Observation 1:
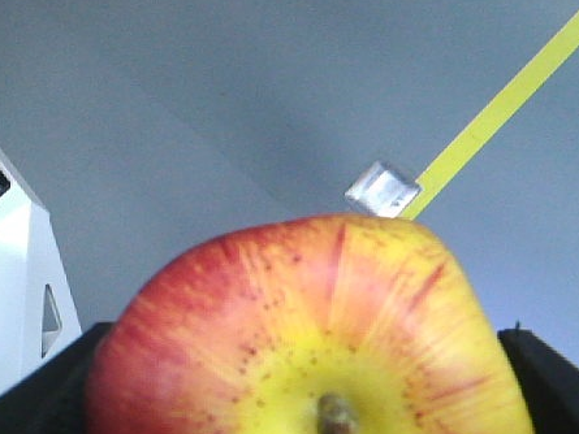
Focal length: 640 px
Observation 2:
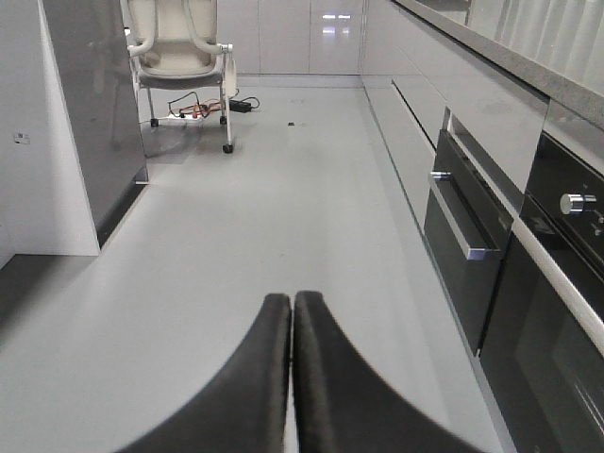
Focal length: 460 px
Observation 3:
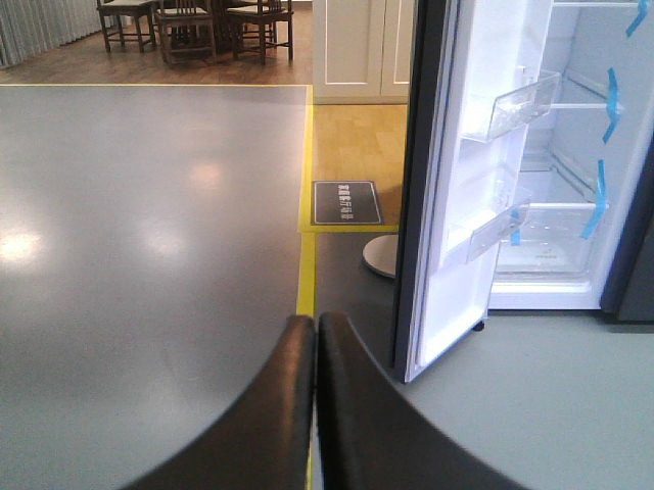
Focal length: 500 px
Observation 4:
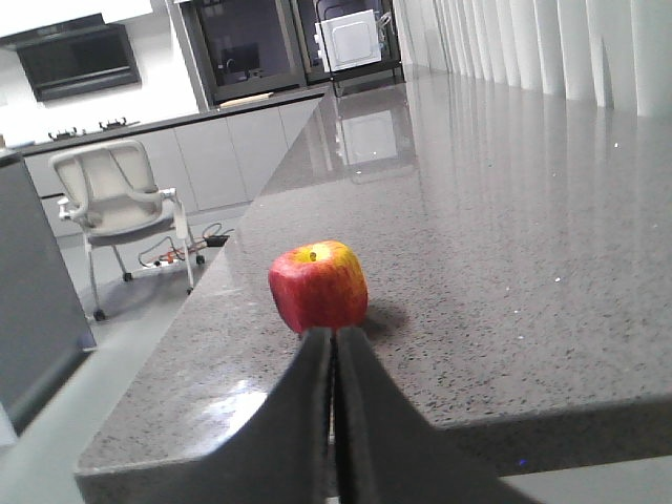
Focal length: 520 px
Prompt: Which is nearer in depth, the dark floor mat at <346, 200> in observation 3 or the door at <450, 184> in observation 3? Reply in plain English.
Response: the door

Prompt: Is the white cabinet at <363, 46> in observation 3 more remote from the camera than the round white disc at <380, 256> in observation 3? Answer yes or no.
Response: Yes.

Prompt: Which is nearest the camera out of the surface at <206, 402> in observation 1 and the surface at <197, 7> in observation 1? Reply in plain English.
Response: The surface at <206, 402> in observation 1 is nearer the lens.

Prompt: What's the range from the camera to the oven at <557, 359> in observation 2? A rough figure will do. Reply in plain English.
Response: About 78 centimetres.

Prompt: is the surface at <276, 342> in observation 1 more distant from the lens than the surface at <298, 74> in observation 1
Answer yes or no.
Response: No.

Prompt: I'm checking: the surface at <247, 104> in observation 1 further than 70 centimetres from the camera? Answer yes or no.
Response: Yes.

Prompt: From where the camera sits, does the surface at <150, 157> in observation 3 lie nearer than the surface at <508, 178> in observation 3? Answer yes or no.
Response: No.

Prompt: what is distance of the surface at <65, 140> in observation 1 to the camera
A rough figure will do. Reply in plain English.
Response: Estimated at 157 centimetres.

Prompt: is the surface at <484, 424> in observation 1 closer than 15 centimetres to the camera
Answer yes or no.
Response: Yes.

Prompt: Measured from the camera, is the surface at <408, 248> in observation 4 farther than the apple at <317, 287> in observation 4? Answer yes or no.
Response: Yes.

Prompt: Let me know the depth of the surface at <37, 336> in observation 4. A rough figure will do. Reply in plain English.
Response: I'd say 207 centimetres.

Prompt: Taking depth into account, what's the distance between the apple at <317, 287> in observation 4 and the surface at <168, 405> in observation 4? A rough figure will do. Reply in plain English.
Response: The distance is about 12 centimetres.

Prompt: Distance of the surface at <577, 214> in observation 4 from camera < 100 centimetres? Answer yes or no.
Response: Yes.

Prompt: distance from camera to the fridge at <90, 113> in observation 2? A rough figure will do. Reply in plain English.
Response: Depth: 166 centimetres.

